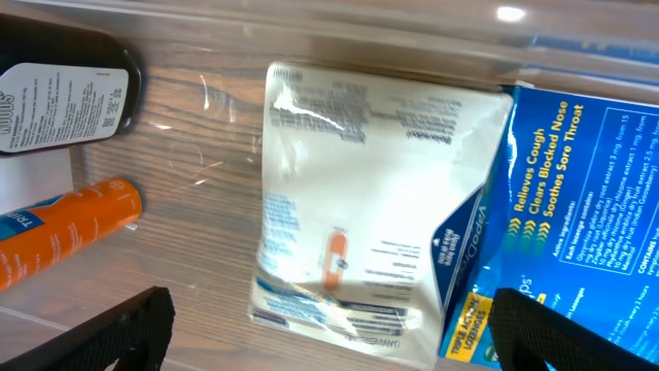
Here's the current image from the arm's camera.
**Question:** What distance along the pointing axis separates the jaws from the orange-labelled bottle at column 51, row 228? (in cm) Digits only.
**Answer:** 4.9

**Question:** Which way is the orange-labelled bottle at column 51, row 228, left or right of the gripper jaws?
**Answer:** left

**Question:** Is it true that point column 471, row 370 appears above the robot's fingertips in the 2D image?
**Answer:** no

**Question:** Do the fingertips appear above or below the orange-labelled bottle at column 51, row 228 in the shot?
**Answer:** below

